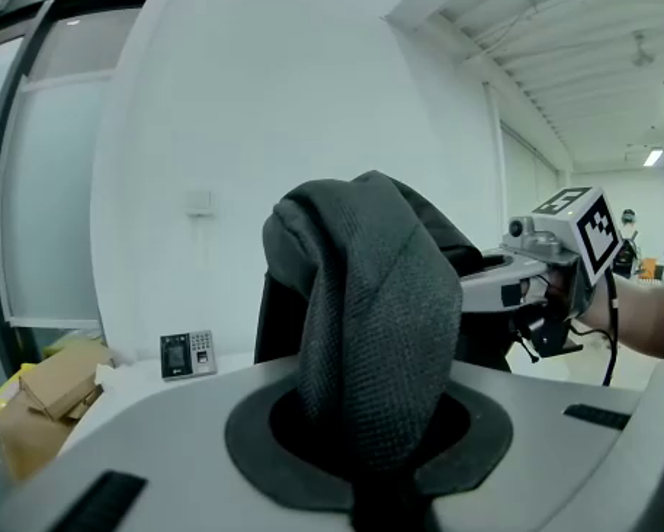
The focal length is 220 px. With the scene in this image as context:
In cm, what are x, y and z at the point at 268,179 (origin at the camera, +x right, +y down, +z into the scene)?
(-23.6, -30.8, 74.6)

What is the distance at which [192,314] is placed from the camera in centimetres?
70.0

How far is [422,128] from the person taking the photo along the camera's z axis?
100.2cm

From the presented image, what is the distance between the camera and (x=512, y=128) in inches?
69.00

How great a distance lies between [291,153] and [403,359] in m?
0.85

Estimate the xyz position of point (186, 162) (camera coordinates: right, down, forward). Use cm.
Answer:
(-49.6, -33.3, 62.6)

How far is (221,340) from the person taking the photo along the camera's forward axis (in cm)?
74.6

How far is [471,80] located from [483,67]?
0.554 feet

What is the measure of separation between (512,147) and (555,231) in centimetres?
280.4

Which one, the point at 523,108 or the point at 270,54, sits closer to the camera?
the point at 270,54

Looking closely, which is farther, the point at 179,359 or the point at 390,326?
the point at 179,359

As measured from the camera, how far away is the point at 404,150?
96.7 centimetres

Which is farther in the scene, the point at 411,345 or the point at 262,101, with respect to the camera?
the point at 262,101

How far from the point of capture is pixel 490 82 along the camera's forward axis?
4.005ft

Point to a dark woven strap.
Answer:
[372,311]

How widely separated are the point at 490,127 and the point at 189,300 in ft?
7.55

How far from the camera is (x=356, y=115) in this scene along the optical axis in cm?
83.9

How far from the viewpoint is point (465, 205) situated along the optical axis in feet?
4.04
